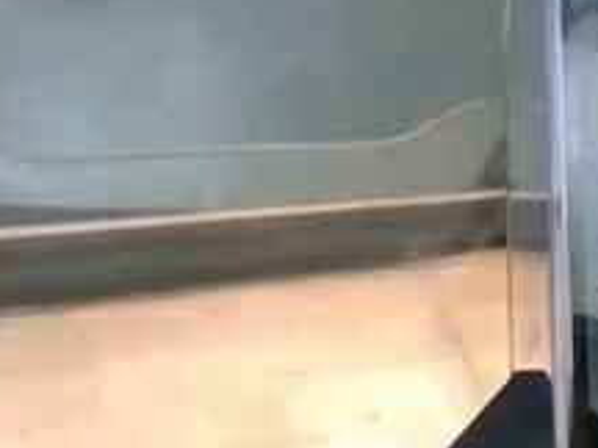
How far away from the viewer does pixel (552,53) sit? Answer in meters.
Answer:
0.089m
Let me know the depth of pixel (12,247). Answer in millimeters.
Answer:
365mm
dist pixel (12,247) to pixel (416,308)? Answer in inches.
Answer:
6.9in
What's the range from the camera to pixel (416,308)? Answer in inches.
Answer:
16.6in
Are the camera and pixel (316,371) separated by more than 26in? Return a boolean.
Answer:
false
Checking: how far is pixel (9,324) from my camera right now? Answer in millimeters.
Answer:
361mm
